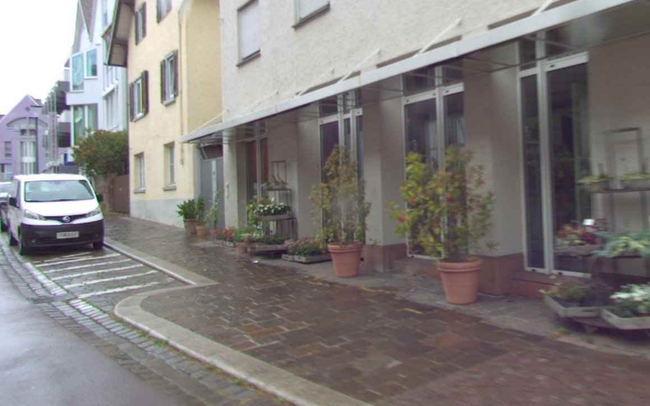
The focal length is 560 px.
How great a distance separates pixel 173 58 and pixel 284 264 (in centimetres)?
1091

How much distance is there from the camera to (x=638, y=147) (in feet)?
15.7

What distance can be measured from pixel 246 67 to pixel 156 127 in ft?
26.8

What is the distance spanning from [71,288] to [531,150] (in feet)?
25.0

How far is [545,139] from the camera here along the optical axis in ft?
20.0

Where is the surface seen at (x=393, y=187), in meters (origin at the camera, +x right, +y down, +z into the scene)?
(1.05, -0.23, 8.41)

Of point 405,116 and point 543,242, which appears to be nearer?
point 543,242

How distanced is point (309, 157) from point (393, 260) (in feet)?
10.4

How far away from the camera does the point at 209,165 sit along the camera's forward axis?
16212 millimetres

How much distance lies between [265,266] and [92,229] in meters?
5.64

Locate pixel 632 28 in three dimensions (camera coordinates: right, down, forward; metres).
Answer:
(2.81, -1.55, 4.74)

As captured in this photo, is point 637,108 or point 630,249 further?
point 637,108

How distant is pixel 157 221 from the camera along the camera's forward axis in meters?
20.6

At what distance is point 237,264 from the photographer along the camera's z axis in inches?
515

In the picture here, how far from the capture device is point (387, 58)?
8066mm

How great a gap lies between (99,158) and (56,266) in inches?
695

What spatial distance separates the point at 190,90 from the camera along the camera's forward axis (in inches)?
686

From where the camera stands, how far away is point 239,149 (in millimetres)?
14055

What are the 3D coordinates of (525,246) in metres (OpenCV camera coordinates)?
(2.39, 0.51, 6.47)

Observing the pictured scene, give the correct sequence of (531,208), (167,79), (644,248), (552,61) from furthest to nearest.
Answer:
1. (167,79)
2. (531,208)
3. (552,61)
4. (644,248)

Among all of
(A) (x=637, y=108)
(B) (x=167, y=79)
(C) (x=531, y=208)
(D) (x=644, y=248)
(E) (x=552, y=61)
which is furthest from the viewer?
(B) (x=167, y=79)

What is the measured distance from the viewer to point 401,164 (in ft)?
27.7

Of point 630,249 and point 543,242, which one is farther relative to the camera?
point 543,242
